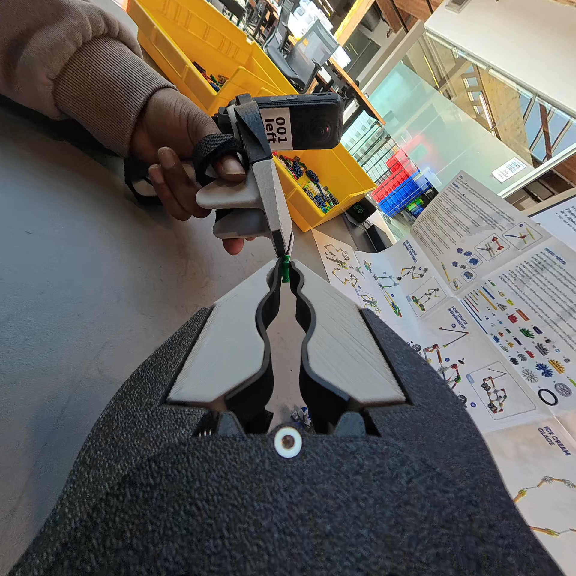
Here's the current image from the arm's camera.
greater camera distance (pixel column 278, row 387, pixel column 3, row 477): pixel column 278, row 387
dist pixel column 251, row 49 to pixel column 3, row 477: 79 cm
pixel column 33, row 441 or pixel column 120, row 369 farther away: pixel column 120, row 369
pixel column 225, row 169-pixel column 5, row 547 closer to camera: pixel column 5, row 547
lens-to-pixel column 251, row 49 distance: 57 cm
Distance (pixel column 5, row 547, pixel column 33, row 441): 4 cm
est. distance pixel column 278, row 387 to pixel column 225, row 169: 18 cm
